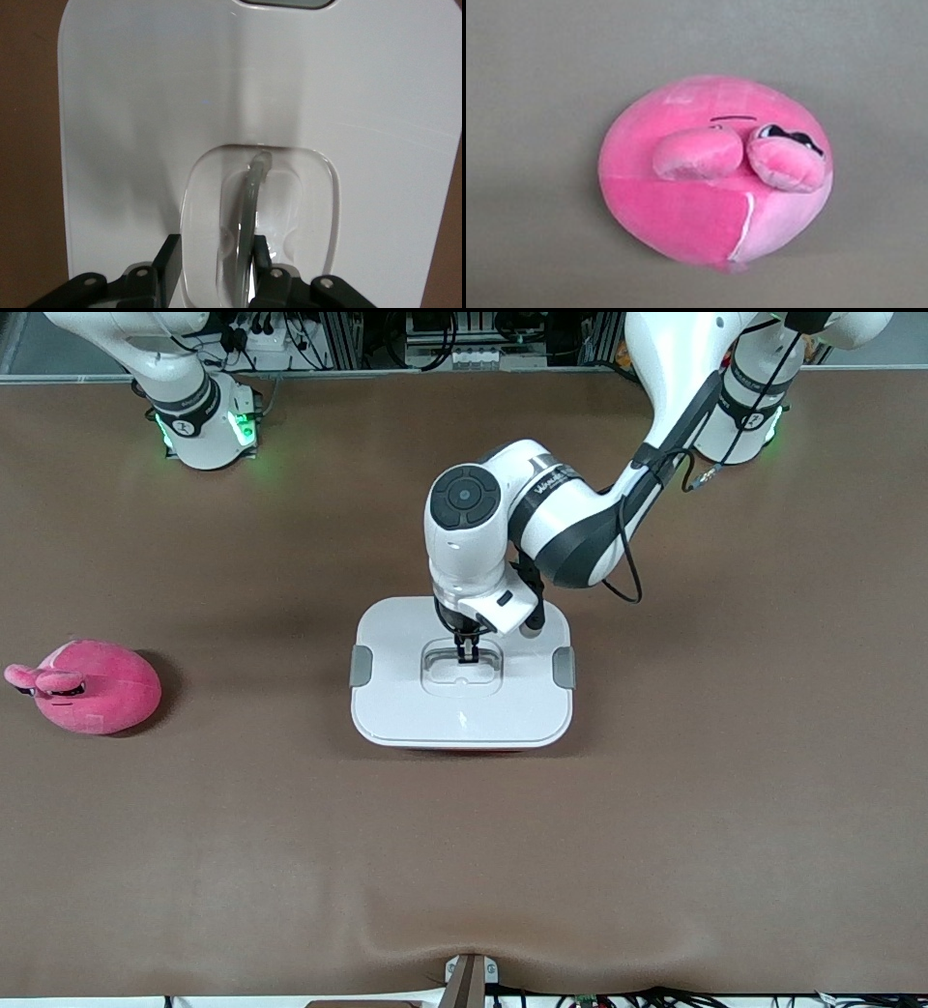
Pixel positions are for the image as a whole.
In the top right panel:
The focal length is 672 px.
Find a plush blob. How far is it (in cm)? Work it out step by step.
Pixel: (691, 194)
Edges: (643, 97), (787, 242)
Size in the image = sqrt((787 - 643)**2 + (242 - 97)**2) = 204 px
Real size ~ 16.1 cm
Depth = focal length * real size / size in the image = 672 * 16.1 / 204 = 53.0 cm
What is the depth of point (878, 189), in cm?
62.4
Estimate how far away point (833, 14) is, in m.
0.593
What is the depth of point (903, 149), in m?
0.616
